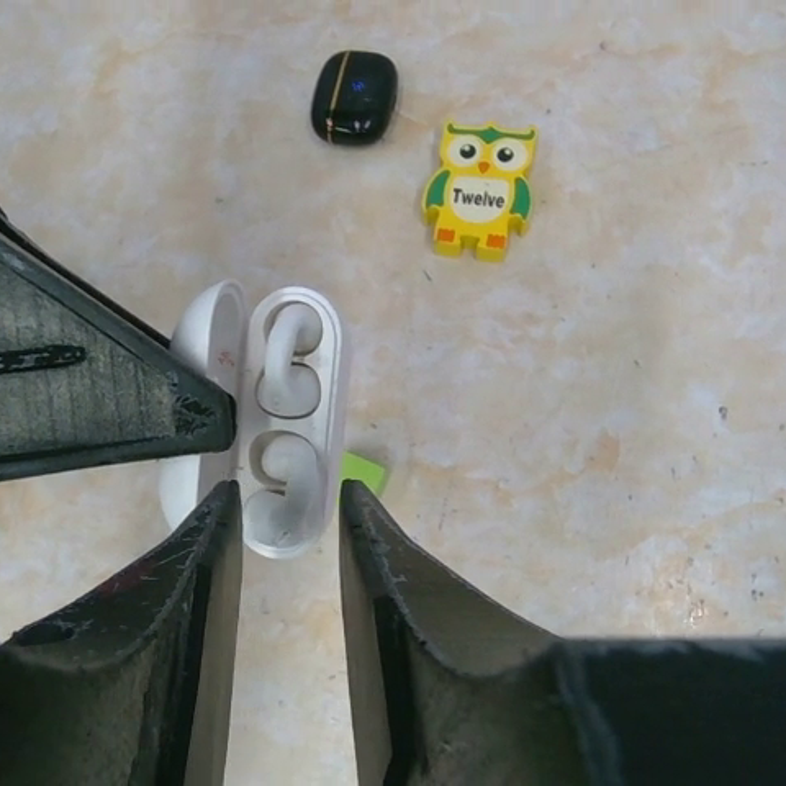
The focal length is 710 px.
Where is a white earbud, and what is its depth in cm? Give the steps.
Location: (287, 392)
Edge pixels: (288, 418), (291, 305)
Size in pixels = √((291 − 288)² + (418 − 305)²) = 113 px
Actual size ≈ 2.7 cm
Depth = focal length × actual size ÷ size in pixels = 710 × 2.7 ÷ 113 = 17.0 cm
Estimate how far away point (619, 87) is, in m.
0.375
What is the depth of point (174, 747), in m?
0.070
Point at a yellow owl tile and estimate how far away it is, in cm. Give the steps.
Location: (475, 203)
Edge pixels: (473, 250), (482, 126)
Size in pixels = √((482 − 473)² + (250 − 126)²) = 124 px
Actual size ≈ 6.7 cm
Depth = focal length × actual size ÷ size in pixels = 710 × 6.7 ÷ 124 = 38.4 cm
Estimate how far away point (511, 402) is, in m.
0.355
